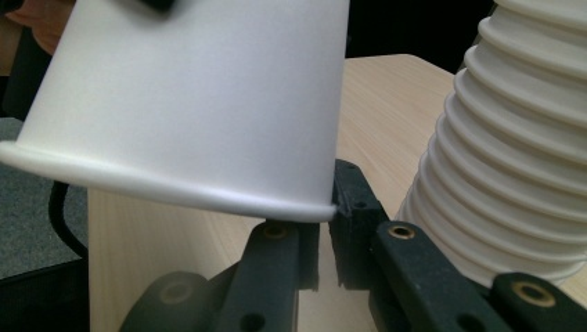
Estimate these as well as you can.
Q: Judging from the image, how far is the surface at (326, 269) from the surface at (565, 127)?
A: 6.2 in.
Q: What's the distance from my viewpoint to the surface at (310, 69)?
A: 3.2 in.
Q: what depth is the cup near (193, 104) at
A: 2.6 in.
